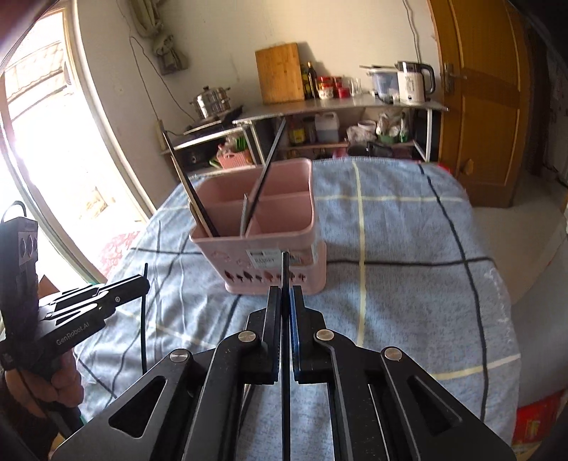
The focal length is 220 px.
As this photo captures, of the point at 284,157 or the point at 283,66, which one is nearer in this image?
the point at 283,66

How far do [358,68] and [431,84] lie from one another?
1.850 feet

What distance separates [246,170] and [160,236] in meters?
0.321

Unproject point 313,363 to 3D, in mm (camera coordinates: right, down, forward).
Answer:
(11, 44, 68)

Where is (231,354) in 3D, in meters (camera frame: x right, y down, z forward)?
(-0.018, 0.041, 0.069)

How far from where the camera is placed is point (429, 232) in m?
0.292

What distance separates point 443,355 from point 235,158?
54.41 inches

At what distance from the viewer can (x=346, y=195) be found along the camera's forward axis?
410mm

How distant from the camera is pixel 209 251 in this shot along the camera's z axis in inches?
9.92

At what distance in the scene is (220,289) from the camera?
0.319 meters

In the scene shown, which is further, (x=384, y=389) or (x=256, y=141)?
(x=256, y=141)

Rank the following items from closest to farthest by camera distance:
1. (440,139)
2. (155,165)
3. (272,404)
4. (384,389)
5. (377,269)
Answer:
(384,389) < (272,404) < (377,269) < (440,139) < (155,165)

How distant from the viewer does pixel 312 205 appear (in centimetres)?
22.2

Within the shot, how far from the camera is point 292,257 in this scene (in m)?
0.238

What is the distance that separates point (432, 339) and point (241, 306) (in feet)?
0.820

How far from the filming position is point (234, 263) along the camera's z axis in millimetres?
263

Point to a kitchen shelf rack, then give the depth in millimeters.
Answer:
[340,106], 960 millimeters

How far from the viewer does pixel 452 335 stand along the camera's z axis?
0.178 metres
